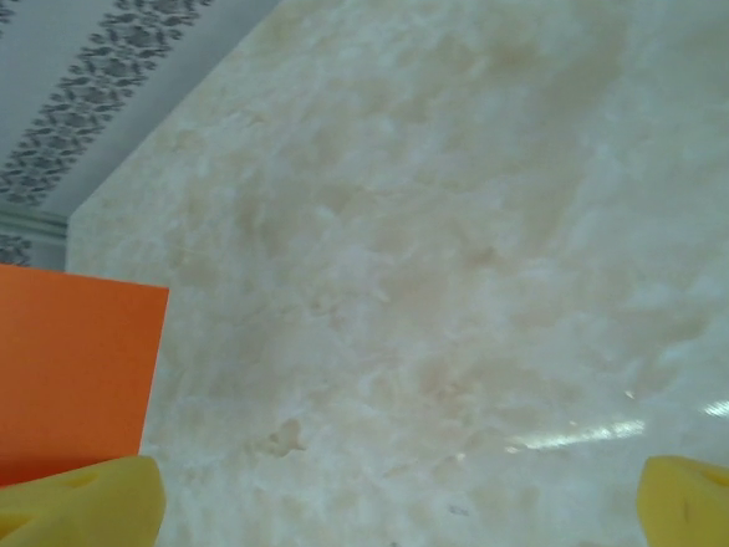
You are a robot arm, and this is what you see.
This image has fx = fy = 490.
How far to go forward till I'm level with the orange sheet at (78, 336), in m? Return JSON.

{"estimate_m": 0.133}

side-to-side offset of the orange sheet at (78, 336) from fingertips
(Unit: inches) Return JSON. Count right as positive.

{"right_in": -6.1}

